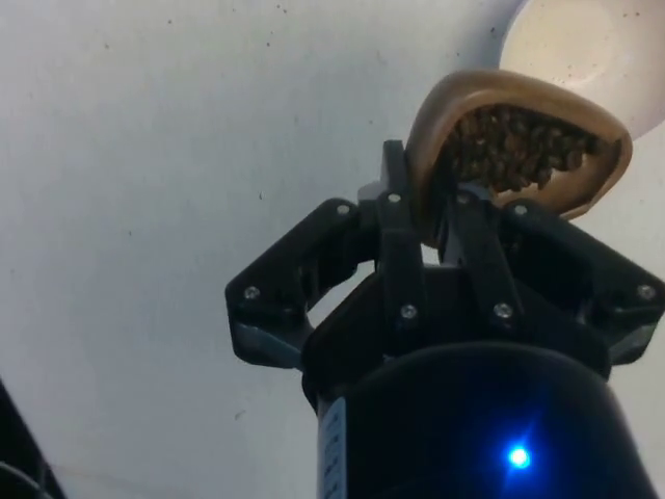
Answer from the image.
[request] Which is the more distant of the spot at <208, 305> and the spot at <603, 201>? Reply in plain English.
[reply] The farther one is the spot at <208, 305>.
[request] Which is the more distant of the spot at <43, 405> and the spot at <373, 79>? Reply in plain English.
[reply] The farther one is the spot at <43, 405>.
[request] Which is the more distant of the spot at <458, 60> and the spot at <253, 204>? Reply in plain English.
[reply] The farther one is the spot at <253, 204>.
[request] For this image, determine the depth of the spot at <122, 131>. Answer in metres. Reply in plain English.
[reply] Somewhere near 0.469 meters.
